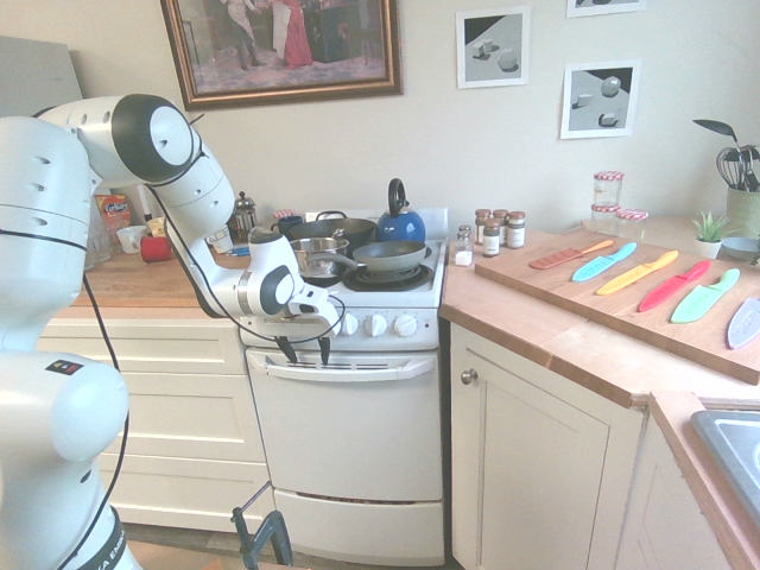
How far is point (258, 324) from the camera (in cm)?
107.8
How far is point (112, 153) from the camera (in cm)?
52.6
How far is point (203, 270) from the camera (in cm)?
86.2
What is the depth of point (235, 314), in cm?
90.0
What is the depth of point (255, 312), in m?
0.885
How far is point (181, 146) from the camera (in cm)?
55.8
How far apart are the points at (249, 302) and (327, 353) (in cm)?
28.4
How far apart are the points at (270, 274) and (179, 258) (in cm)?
15.7
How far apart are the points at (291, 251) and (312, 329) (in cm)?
18.9
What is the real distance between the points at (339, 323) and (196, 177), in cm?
47.0
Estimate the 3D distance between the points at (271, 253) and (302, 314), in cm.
16.3
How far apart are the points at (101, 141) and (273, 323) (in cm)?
59.7
